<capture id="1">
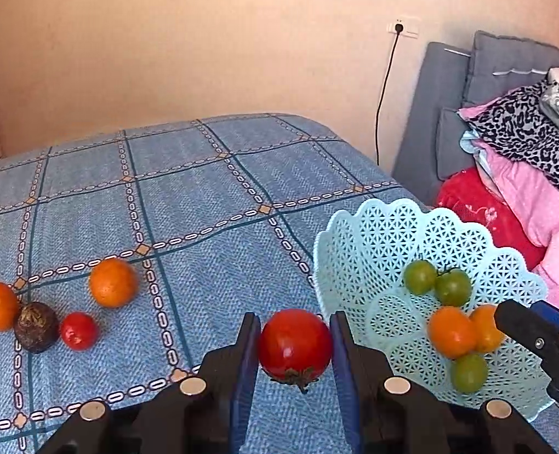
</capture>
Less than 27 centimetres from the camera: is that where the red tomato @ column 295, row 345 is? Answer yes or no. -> Yes
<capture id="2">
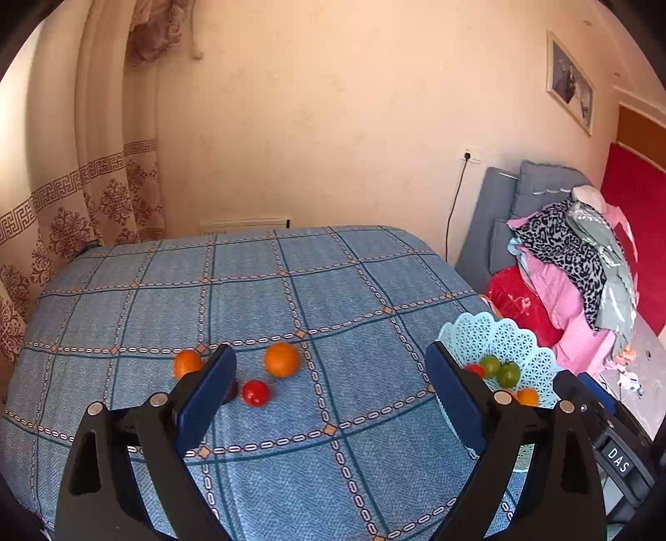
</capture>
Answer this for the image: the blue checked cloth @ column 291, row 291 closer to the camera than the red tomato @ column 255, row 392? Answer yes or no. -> No
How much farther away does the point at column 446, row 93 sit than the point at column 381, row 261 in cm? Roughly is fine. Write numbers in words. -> Forty-eight centimetres
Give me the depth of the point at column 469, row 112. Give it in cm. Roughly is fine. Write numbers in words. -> One hundred two centimetres
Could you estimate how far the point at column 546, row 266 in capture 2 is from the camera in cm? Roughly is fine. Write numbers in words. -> Ninety-seven centimetres
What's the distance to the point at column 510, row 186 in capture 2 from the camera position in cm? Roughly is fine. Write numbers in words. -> One hundred twenty centimetres
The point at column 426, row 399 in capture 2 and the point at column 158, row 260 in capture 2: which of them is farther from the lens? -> The point at column 158, row 260 in capture 2
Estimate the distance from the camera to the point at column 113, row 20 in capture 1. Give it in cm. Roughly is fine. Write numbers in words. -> Seventy-nine centimetres
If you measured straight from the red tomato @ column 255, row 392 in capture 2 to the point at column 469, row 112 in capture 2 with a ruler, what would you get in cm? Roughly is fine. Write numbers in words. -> One hundred fifty centimetres
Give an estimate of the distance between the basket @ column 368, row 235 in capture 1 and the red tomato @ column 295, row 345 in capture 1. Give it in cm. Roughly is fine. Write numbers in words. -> Nineteen centimetres
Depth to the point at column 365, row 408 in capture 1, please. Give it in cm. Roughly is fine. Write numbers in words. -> Seven centimetres
